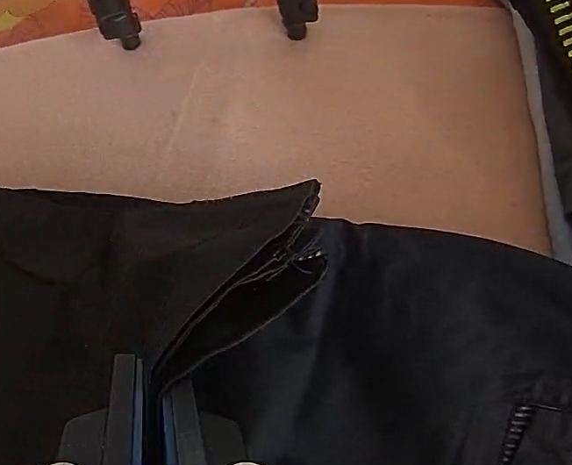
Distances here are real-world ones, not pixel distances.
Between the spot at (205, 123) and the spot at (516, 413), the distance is 21.9 cm.
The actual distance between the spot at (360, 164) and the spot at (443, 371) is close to 11.9 cm.
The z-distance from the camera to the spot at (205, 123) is 30.6 cm.
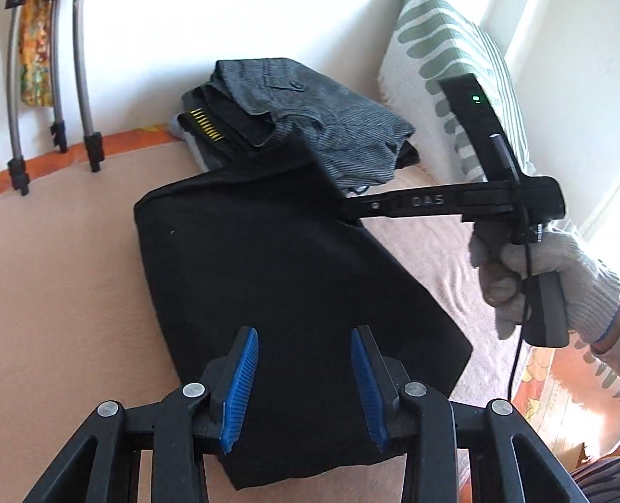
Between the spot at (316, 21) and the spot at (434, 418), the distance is 59.9 cm.
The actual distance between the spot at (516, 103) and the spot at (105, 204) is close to 111.5 cm.
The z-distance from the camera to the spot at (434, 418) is 6.0 cm.
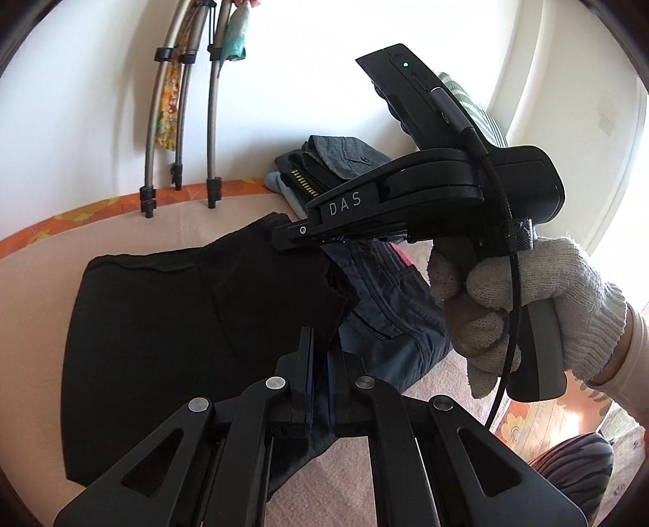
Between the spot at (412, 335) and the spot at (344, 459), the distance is 14.0 cm.
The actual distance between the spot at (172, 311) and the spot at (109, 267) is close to 9.3 cm.
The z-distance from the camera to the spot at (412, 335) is 24.1 cm.
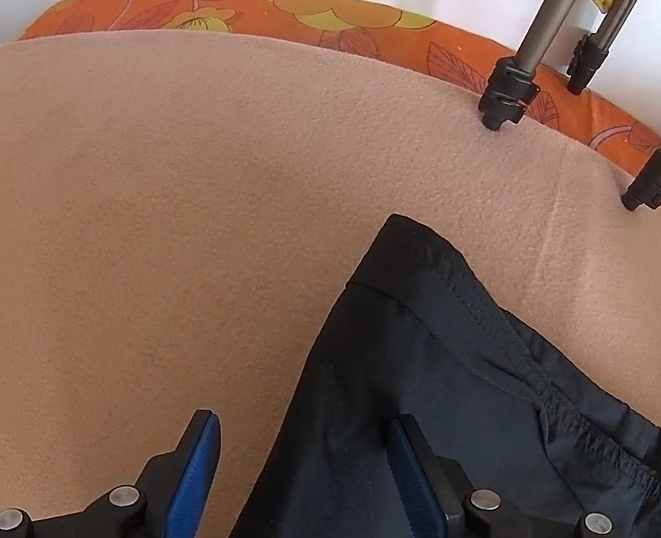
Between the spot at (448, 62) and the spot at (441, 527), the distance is 30.2 cm.
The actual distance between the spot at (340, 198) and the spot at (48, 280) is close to 16.8 cm.
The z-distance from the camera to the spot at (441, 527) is 6.7 cm.
